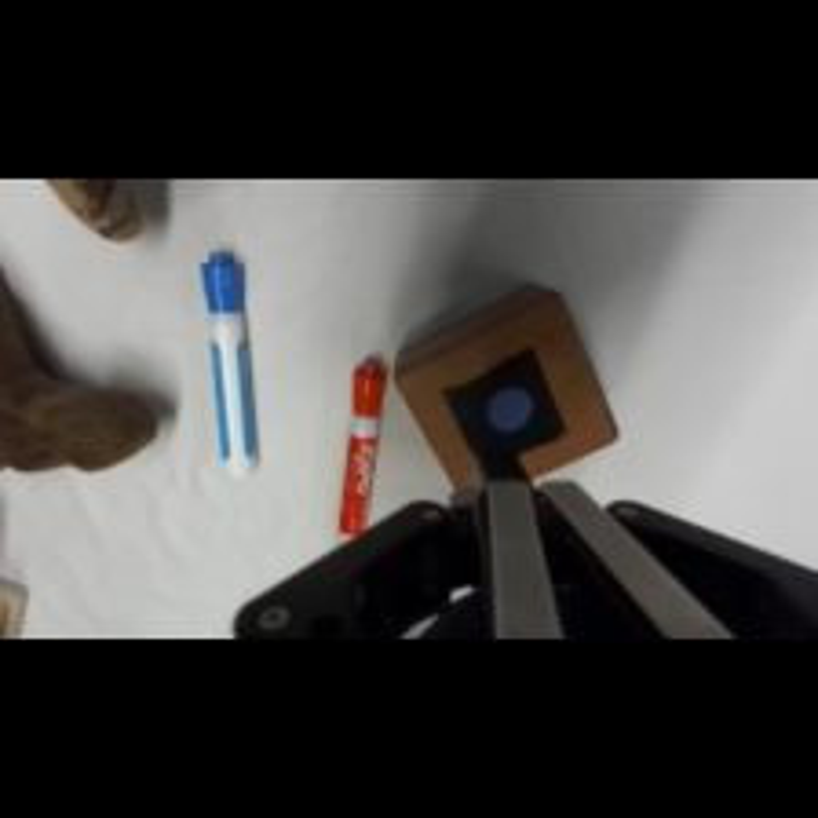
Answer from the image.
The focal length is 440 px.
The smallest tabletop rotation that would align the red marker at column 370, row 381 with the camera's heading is 9°.
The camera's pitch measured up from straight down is 19°.
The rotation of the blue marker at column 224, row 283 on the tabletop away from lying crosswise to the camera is 88°.
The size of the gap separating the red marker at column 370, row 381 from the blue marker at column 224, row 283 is 2 inches.
